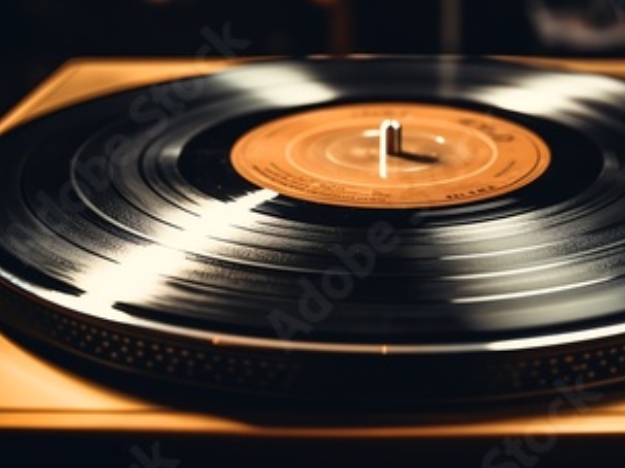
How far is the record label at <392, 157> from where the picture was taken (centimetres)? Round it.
54 centimetres.
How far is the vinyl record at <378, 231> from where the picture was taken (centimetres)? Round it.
45 centimetres.
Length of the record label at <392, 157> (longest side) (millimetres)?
114 millimetres.
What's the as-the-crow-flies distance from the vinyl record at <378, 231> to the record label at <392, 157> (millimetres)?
97 millimetres.
